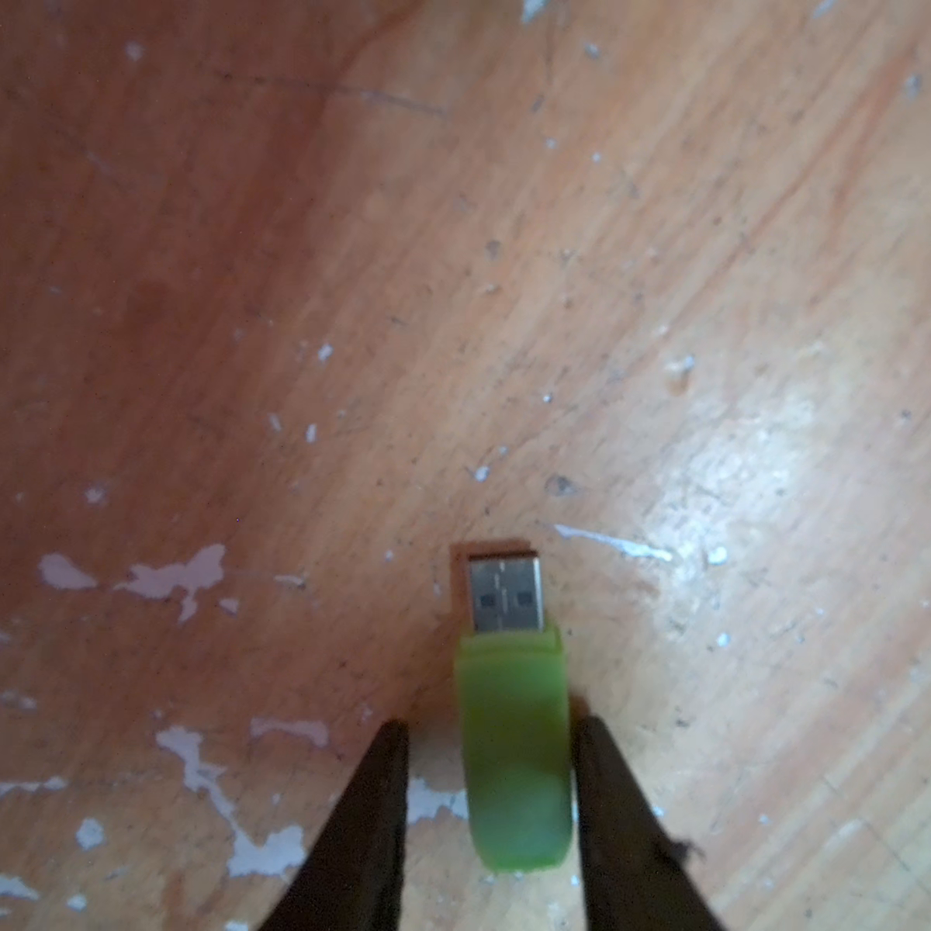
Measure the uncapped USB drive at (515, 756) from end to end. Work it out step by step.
Real span ≈ 5.2 cm
Edges: (503, 552), (523, 871)
Span in pixels = sqrt((523 - 503)^2 + (871 - 552)^2) = 320 px
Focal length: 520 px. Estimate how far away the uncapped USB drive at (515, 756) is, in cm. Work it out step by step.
Distance = focal length * real span / span in pixels = 520 * 5.2 / 320 = 8.4 cm
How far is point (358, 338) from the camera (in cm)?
8.0
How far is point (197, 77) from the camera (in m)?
0.073
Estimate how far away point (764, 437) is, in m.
0.084
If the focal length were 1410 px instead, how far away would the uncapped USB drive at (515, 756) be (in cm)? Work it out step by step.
Distance = focal length * real span / span in pixels = 1410 * 5.2 / 320 = 22.9 cm
